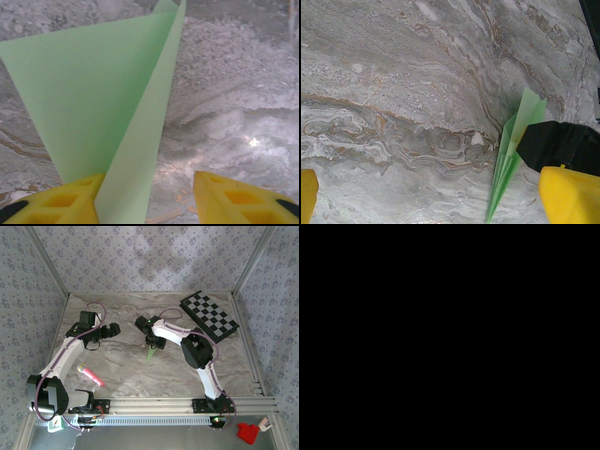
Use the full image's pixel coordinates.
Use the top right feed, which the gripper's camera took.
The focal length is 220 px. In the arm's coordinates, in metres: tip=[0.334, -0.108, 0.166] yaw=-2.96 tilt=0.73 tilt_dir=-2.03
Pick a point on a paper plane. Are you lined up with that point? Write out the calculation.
Paper plane: at (511, 153)
Where the gripper would land if it went straight down: (358, 147)
Error right in the image ≈ 0.206 m
Error up in the image ≈ -0.017 m
Image right, in the arm's axes = (cos(yaw), sin(yaw)) = (cos(-2.96), sin(-2.96)) = (-0.984, -0.181)
Image up, in the arm's axes = (-sin(yaw), cos(yaw)) = (0.181, -0.984)
Move = error right · image right + error up · image up = 0.206 · (-0.984, -0.181) + (-0.017) · (0.181, -0.984) = (-0.206, -0.021) m
Target = tip + move = (0.334, -0.108) + (-0.206, -0.021) = (0.128, -0.129) m
Distance to move = √((-0.206)² + (-0.021)²) = 0.207 m
Lined up (within 0.02 m)? 0.207 ≥ 0.02, so no
